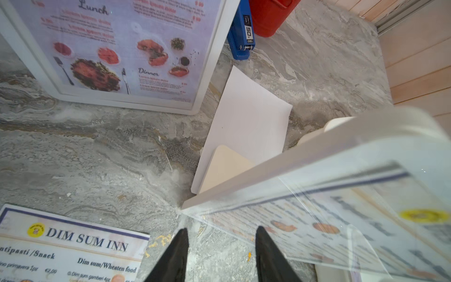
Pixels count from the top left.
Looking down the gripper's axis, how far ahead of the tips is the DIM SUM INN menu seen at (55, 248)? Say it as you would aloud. Thirty-six millimetres.
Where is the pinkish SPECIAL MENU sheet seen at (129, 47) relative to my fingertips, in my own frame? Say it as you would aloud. Left: eighty millimetres; up: ninety-six millimetres; forward: ninety-six millimetres.
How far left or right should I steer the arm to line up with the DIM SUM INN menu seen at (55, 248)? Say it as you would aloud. Left: one hundred seventy millimetres.
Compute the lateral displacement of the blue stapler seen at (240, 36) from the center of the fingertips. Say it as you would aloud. Right: thirty-one millimetres.
